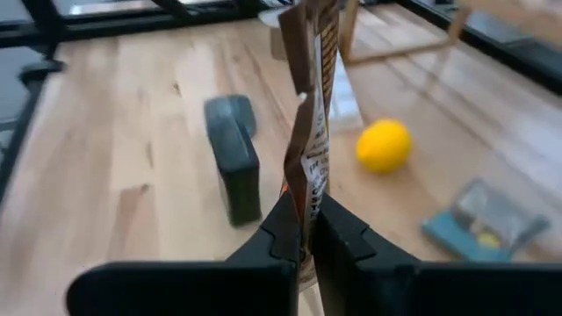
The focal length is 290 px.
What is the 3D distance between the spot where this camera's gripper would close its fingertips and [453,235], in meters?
0.201

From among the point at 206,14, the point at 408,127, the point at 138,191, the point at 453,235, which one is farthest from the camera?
the point at 206,14

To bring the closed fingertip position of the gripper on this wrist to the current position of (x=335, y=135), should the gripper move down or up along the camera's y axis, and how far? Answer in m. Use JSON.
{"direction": "up", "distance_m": 0.046}

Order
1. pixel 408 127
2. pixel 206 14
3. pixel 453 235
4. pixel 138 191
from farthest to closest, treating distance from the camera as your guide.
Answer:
1. pixel 206 14
2. pixel 408 127
3. pixel 138 191
4. pixel 453 235

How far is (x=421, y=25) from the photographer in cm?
59.3

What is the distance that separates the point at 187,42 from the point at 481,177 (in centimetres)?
50.0

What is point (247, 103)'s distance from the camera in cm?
38.4

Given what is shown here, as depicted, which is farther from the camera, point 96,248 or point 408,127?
point 408,127

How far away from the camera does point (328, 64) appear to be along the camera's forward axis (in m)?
0.083

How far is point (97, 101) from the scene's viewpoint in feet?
1.292

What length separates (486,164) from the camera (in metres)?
0.328

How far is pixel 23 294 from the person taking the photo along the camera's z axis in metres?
0.222

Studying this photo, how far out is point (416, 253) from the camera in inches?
9.92

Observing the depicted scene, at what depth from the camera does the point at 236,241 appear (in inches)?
10.12

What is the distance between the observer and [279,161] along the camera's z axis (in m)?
0.324

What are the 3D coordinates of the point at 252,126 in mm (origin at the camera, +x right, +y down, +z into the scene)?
(-34, -38, 355)

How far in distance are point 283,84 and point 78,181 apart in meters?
0.289

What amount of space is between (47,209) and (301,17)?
321mm

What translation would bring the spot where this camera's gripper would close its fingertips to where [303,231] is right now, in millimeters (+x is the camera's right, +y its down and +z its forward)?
(-3, 4, -23)

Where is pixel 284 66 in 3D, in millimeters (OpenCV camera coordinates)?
(7, -150, 468)

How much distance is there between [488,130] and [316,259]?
0.388 meters

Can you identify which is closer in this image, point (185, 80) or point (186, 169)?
point (186, 169)

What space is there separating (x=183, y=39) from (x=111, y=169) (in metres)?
0.318

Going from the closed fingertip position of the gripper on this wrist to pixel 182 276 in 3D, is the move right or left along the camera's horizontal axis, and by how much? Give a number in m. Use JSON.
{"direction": "left", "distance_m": 0.022}

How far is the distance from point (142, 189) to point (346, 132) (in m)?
0.244

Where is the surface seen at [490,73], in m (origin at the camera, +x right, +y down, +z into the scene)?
(0.350, -0.139, 0.468)
